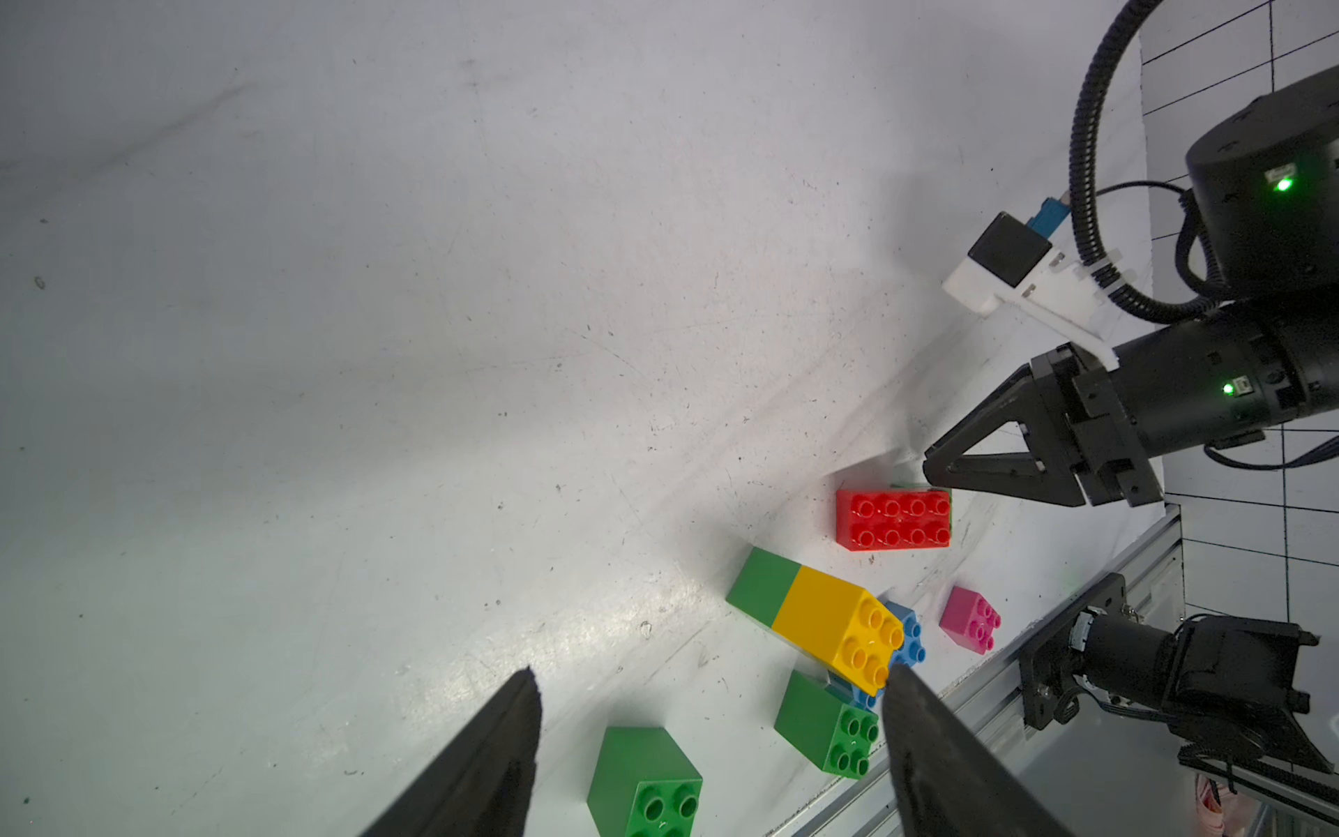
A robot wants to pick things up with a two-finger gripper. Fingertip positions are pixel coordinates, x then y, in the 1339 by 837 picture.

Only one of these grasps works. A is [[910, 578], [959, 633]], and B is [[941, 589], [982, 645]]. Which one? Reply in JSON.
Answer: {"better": "B", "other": "finger_hits_object"}

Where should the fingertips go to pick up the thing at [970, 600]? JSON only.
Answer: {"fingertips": [[941, 654], [968, 571]]}

